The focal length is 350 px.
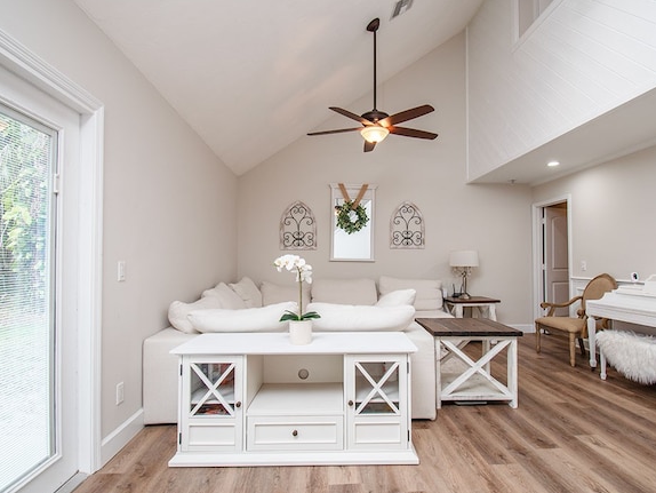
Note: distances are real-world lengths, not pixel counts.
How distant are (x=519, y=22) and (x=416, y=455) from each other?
4.39 meters

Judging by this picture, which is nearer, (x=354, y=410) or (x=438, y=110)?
(x=354, y=410)

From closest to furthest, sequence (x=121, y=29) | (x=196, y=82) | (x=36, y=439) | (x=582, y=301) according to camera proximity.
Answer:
1. (x=36, y=439)
2. (x=121, y=29)
3. (x=196, y=82)
4. (x=582, y=301)

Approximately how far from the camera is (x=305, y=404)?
2046 millimetres

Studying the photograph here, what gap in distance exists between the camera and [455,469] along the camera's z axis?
1825mm

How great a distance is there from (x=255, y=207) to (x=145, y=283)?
3.01 metres

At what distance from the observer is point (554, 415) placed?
2.45m

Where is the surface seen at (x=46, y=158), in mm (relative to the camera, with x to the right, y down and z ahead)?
(-1346, -420, 1751)

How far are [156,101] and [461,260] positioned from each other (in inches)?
158

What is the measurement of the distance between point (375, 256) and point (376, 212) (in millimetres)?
673

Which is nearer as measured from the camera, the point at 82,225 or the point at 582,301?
the point at 82,225

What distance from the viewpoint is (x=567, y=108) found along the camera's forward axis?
306 centimetres

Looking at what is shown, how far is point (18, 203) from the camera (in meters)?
1.59

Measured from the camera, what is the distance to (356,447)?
1.94 metres

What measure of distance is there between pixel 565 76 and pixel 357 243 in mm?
3124

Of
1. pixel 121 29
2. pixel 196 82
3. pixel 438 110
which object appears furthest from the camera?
pixel 438 110

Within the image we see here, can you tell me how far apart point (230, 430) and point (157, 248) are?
1.38m

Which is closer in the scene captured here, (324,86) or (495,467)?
(495,467)

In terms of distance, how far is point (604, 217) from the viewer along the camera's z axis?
156 inches

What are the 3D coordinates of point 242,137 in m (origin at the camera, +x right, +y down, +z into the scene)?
(-0.98, -1.26, 4.14)

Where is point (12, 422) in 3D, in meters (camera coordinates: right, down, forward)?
(-1.33, 0.75, 1.52)

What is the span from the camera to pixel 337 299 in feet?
15.5

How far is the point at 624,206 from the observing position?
3678mm
